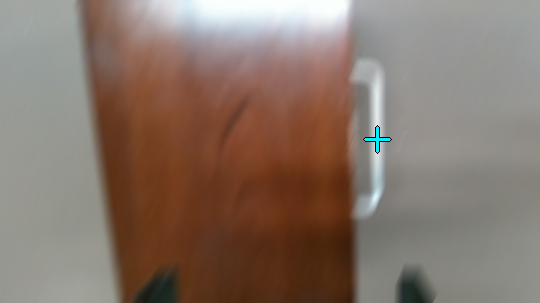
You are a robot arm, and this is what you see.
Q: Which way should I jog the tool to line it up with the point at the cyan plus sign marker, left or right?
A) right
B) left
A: A
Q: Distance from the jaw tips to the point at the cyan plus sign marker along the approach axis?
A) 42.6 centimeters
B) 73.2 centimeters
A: A
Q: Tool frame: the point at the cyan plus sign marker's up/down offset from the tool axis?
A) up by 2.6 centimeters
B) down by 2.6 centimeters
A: A
